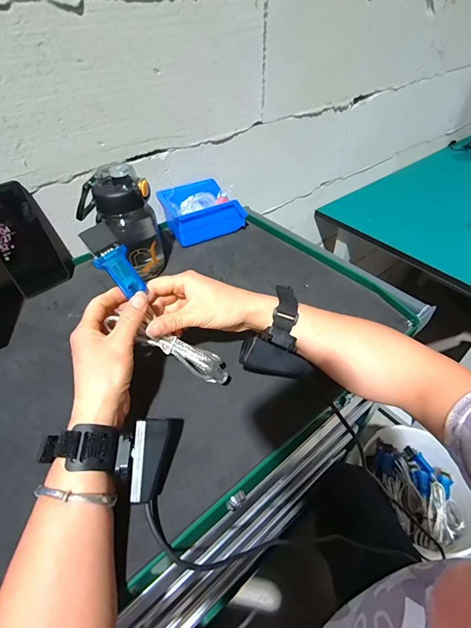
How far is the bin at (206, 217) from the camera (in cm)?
62.5
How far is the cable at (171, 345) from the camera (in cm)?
36.3
